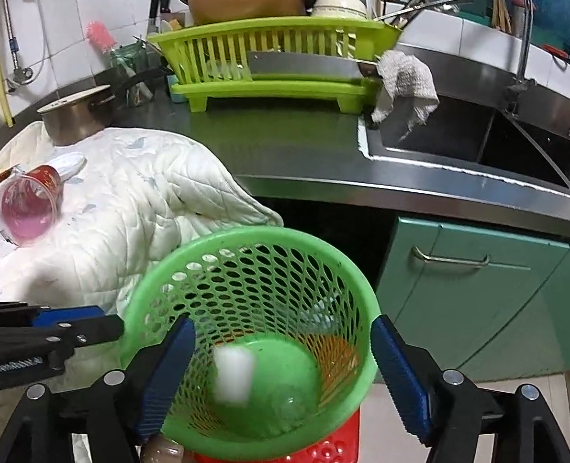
Out of the spot at pixel (480, 30) and the spot at pixel (368, 248), which one is the farther away? Answer in JSON.
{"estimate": "spot at pixel (480, 30)"}

What's the distance to the spot at pixel (468, 356) from the camera position (centimeters)? Roughly is fine. Answer in JSON.
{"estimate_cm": 59}

Camera-to-spot at pixel (445, 262) range (centimeters)? Roughly is fine. Answer in JSON.
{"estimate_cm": 38}

Tell me if the spot at pixel (137, 174) is nearer to the camera than 24 cm. Answer in JSON.
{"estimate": false}

Say the depth of the spot at pixel (315, 227). [centimeters] Roughly is fine. Answer in JSON.
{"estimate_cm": 42}

Quick sanity check: the spot at pixel (277, 462) more than 20 cm out from the camera? Answer in JSON.
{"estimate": true}

